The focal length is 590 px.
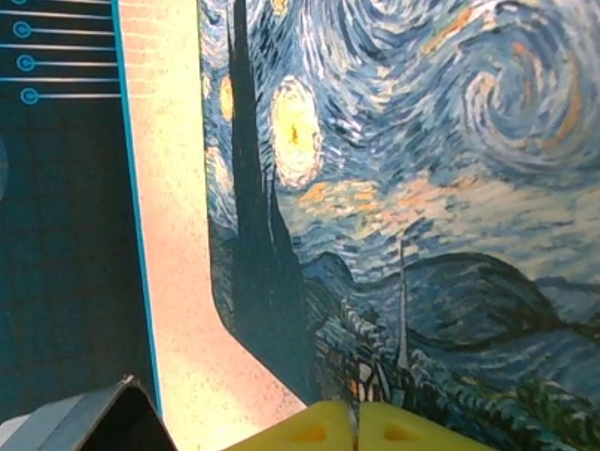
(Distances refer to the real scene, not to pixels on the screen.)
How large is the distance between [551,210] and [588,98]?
1.3cm

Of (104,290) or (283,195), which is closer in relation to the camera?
(283,195)

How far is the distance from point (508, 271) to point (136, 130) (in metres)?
0.58

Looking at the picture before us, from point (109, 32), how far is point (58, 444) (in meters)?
0.67

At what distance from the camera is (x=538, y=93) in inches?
2.45

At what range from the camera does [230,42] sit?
0.15 metres

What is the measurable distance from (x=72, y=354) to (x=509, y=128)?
2.285 feet

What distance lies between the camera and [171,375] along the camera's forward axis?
0.58m

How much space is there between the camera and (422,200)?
3.30 inches

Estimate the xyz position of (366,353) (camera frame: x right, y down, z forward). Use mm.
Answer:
(12, 23, 102)

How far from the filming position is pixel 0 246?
0.65 m

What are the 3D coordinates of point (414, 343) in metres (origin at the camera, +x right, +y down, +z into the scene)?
(0.018, 0.018, 0.088)

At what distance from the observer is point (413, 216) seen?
86 millimetres

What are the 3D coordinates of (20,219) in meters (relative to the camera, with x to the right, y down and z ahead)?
(-0.305, -0.007, 0.663)

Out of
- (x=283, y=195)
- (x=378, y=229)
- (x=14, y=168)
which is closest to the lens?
(x=378, y=229)

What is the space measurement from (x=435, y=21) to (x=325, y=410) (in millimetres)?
57

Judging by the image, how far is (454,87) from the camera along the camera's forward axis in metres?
0.07

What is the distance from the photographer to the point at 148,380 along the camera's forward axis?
2.362 feet

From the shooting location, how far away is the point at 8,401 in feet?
2.15

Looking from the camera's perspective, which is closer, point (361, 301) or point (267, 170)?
point (361, 301)

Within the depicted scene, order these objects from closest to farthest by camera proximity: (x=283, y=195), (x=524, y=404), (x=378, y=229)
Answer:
(x=524, y=404) < (x=378, y=229) < (x=283, y=195)

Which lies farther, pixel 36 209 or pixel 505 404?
pixel 36 209

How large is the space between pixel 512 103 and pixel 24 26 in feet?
2.34
